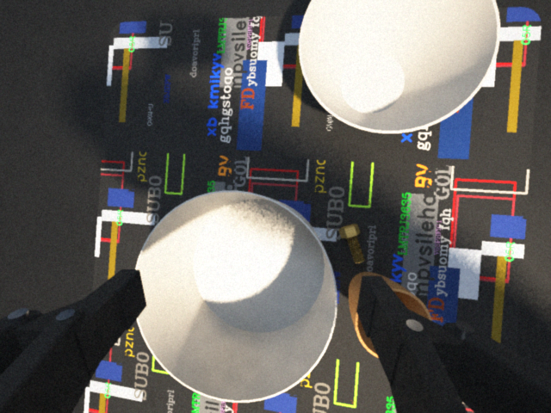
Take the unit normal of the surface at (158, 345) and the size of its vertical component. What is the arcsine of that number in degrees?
0 degrees
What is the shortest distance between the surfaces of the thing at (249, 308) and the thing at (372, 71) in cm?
7.3 centimeters
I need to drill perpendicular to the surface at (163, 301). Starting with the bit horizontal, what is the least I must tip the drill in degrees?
1 degree
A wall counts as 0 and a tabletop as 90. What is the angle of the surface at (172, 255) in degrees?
1 degree
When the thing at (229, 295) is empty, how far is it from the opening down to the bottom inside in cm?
8.4 centimeters
